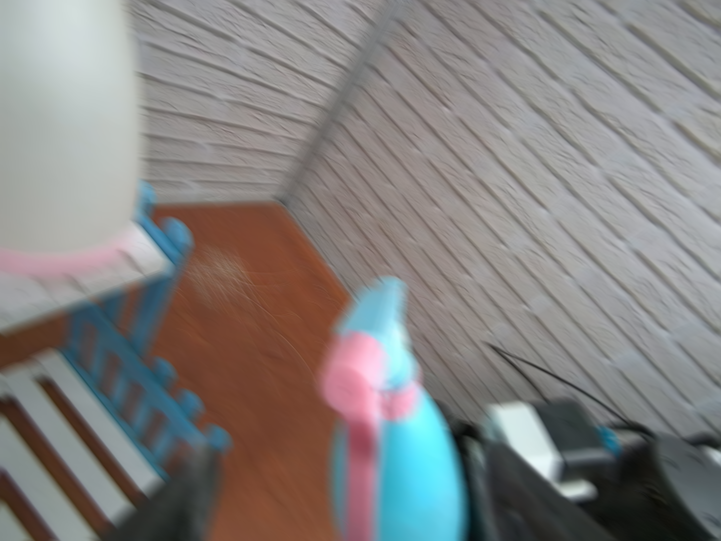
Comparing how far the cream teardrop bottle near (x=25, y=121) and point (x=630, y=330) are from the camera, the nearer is the cream teardrop bottle near (x=25, y=121).
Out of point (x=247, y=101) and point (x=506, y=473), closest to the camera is point (x=506, y=473).
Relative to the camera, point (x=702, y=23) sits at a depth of 0.444m.
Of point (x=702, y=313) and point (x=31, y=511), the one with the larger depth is point (x=702, y=313).
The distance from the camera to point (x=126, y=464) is 0.323m.
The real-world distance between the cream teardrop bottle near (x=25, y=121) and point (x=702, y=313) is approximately 0.770m.
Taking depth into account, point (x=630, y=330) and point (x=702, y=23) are 0.425m apart.
